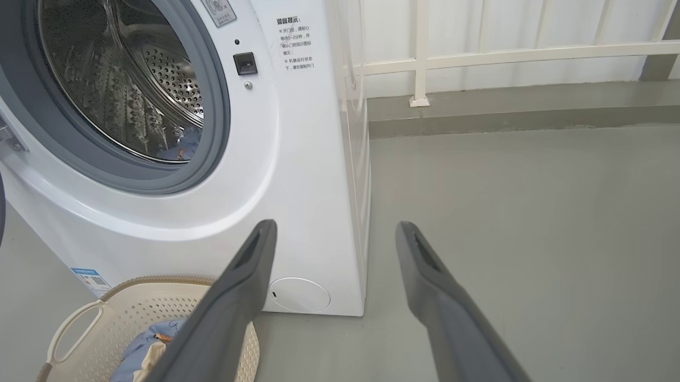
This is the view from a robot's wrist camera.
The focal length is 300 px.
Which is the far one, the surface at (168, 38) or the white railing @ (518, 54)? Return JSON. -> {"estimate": "white railing @ (518, 54)"}
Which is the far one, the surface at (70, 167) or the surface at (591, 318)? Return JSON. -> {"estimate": "surface at (591, 318)"}
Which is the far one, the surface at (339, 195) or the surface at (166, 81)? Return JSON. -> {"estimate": "surface at (166, 81)"}
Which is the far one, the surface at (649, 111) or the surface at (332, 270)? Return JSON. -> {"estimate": "surface at (649, 111)"}
